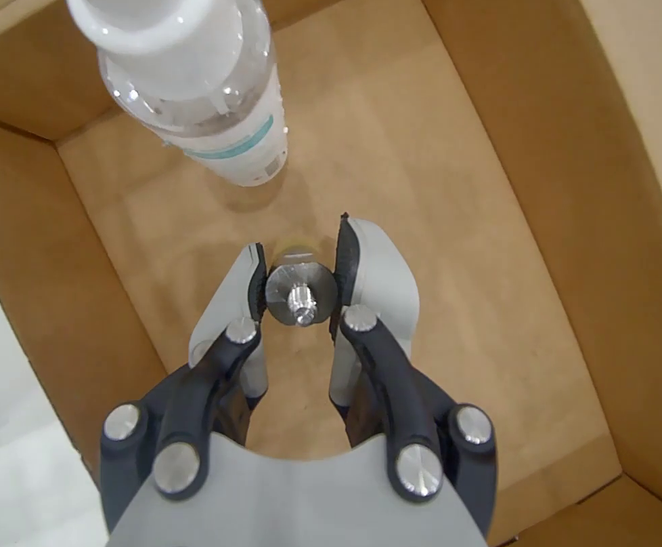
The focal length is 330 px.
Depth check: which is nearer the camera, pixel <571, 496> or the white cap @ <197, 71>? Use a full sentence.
Of pixel <571, 496> and the white cap @ <197, 71>, the camera is closer to the white cap @ <197, 71>.

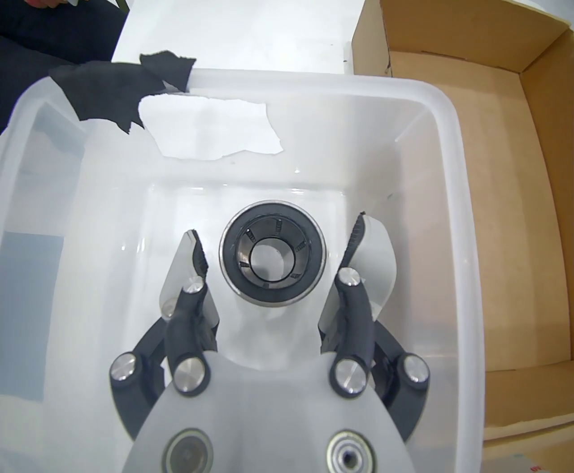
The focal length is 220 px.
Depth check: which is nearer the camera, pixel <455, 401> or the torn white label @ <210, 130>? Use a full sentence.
Of pixel <455, 401> and the torn white label @ <210, 130>, the camera is closer to pixel <455, 401>.

